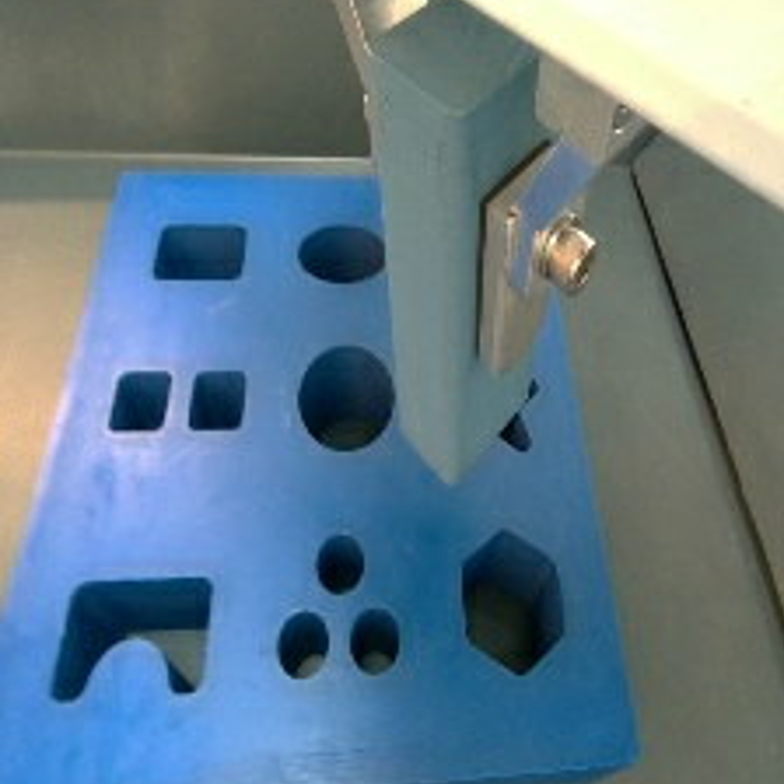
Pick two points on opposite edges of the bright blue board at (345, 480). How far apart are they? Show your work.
True size ≈ 22.7 cm
Endpoints: (33, 508), (587, 459)
Apparent size = √((587 - 33)² + (508 - 459)²) = 556 px
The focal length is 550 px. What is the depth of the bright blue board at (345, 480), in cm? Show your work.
Depth = focal length × true size / apparent size = 550 × 22.7 / 556 = 22.5 cm
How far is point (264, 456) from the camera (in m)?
0.23
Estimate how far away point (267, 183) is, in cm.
29.7
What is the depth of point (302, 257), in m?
0.28
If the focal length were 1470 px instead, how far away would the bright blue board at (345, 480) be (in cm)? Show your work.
Depth = focal length × true size / apparent size = 1470 × 22.7 / 556 = 60.0 cm
